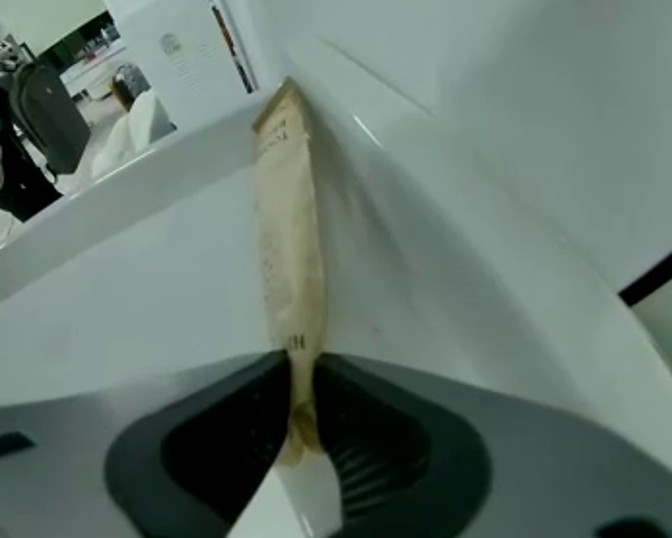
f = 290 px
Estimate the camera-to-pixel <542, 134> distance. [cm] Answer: roughly 6.7 centimeters
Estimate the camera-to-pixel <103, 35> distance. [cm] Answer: roughly 208.4 centimeters
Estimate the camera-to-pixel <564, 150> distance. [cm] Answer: roughly 6.4 centimeters
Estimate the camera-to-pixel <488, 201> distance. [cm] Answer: roughly 9.3 centimeters
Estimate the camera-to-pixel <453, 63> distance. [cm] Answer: roughly 8.2 centimeters
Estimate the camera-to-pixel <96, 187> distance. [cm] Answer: roughly 18.0 centimeters
